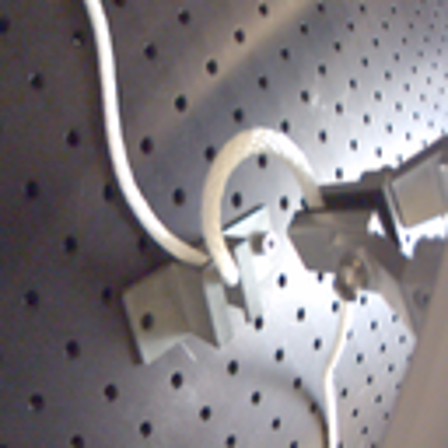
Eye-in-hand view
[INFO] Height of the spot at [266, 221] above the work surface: 0.0 inches.
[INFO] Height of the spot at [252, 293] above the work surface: 1.1 inches.
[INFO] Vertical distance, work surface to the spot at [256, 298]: 1.1 inches.
